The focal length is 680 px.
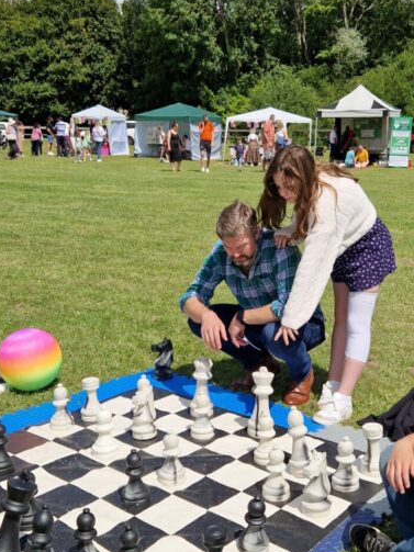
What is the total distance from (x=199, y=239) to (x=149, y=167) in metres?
15.0

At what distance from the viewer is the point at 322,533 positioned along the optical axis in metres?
2.93

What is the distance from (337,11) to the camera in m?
41.1

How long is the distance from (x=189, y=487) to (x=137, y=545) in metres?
0.82

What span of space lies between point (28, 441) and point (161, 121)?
26.5 meters

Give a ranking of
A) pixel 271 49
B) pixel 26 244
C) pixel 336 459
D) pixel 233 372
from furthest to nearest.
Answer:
1. pixel 271 49
2. pixel 26 244
3. pixel 233 372
4. pixel 336 459

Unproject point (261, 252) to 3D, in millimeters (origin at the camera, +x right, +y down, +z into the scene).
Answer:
(338, -143, 4191)

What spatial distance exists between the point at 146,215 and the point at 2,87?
38.5 metres

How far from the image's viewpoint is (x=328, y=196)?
376 centimetres

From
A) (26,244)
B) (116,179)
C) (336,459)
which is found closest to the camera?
(336,459)

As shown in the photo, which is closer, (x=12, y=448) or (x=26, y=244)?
(x=12, y=448)

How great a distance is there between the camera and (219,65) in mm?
39296

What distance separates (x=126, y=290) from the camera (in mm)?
6850

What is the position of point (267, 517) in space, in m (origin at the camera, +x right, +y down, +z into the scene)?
(0.27, 1.06, 3.02)

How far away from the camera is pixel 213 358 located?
5.19 meters

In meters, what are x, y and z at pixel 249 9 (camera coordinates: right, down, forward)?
(2.48, -15.42, 39.24)

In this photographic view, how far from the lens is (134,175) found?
20215 millimetres

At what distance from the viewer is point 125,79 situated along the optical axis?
157 feet

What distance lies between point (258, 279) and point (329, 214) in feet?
2.31

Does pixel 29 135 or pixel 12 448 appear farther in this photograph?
pixel 29 135

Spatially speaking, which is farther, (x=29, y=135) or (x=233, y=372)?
(x=29, y=135)

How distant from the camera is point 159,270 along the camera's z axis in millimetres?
7709

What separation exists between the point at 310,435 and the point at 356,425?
35 cm
